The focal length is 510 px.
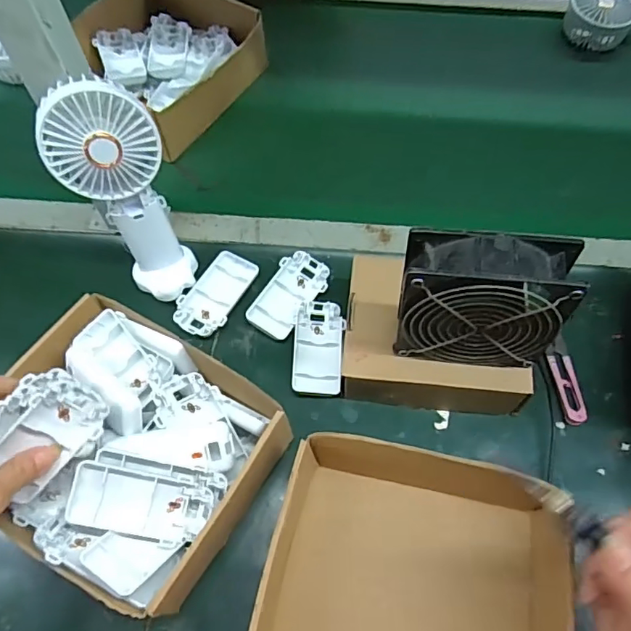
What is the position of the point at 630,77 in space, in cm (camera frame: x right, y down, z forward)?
(44.5, -33.0, 73.9)

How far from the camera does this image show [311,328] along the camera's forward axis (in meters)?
0.505

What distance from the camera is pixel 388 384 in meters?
0.447

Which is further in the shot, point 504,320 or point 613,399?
point 613,399

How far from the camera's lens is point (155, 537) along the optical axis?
36.0 centimetres

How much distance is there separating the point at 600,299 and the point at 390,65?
47.6 cm

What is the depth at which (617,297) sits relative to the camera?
1.703ft

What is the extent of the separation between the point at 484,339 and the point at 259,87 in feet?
1.926

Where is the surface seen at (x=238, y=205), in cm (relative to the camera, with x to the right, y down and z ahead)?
(-12.0, -16.8, 84.6)

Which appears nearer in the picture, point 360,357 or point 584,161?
point 360,357

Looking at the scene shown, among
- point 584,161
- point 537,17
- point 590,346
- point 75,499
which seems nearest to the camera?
point 75,499

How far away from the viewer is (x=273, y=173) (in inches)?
33.14

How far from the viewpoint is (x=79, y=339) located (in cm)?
44.4

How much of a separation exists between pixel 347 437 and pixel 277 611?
149 millimetres

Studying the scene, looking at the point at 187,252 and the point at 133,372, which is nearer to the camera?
the point at 133,372

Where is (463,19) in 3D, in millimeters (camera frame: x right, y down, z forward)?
(214, -417, 775)

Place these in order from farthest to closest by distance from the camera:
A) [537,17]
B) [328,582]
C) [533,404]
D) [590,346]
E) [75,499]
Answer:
[537,17], [590,346], [533,404], [328,582], [75,499]

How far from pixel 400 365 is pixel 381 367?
0.016 m

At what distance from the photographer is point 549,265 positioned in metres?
0.353

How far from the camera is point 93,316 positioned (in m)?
0.455

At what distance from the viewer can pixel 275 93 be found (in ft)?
2.670

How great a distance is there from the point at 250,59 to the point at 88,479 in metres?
0.542

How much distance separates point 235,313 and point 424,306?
0.724 feet
